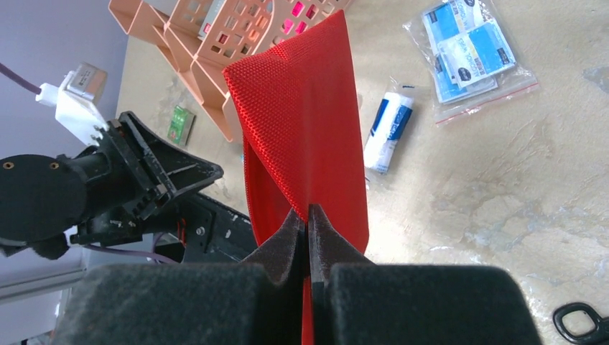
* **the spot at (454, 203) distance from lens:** 31.1cm.
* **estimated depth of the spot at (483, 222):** 29.8cm.
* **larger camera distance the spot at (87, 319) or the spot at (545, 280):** The spot at (545, 280).
